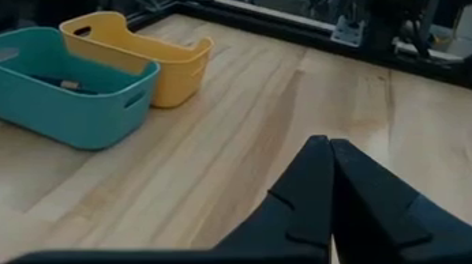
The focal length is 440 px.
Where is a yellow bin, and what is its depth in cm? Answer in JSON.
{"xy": [100, 27], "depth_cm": 52.2}
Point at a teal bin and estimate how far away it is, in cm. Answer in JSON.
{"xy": [90, 113], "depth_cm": 36.2}
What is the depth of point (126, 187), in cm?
35.2
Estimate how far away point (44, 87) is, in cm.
35.6
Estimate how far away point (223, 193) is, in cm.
36.8
